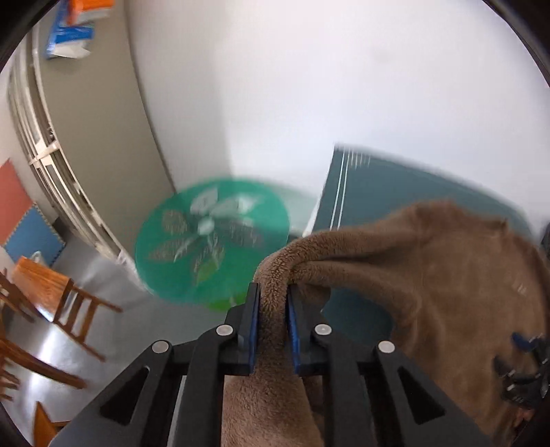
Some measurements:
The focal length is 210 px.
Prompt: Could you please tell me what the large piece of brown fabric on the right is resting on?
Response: A dark green flat surface

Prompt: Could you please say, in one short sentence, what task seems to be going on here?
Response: A gripper seems to be lifting or arranging a piece of soft cloth, perhaps to fold or spread it.

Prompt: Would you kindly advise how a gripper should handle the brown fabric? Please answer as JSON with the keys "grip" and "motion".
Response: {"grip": "pinch a fold or edge gently but firmly", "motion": "lift slowly and smooth it out without yanking"}

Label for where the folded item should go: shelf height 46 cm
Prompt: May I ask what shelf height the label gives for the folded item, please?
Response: 46 cm

Prompt: Compute the depth of the spot near (x=210, y=237) in camera coordinates. Answer in metres.
Response: approximately 0.565m

